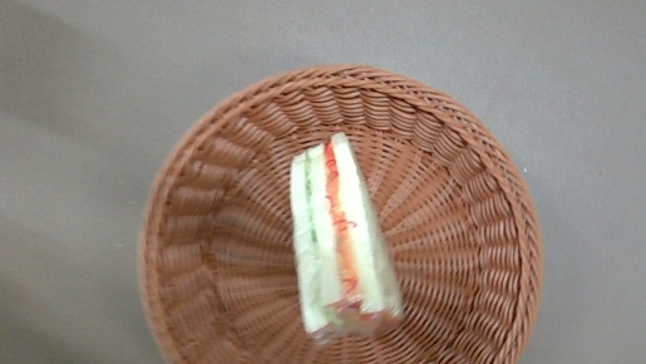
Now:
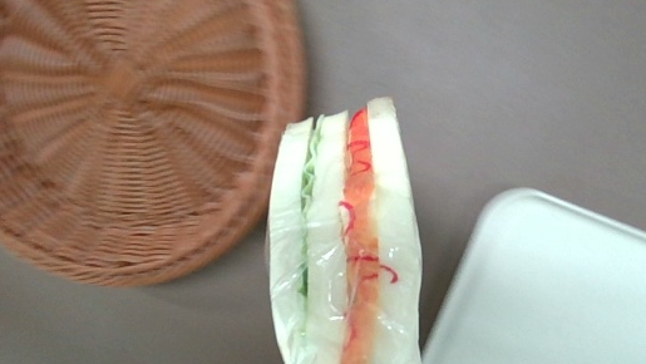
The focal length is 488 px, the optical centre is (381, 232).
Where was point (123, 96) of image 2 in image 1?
hidden
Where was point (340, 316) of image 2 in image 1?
out of view
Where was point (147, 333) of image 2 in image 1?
out of view
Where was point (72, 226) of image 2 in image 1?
out of view
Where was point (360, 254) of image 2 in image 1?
out of view
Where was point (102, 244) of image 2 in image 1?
out of view
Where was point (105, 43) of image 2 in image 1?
hidden
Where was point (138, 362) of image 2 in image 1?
out of view
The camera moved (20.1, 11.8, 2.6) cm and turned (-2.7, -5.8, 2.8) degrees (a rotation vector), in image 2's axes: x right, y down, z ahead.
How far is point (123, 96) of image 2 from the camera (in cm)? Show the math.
Same point in image 1: hidden, so can't triangulate
Depth: about 36.8 cm
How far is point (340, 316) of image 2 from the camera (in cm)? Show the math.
Same point in image 1: out of view, so can't triangulate
Depth: about 14.8 cm
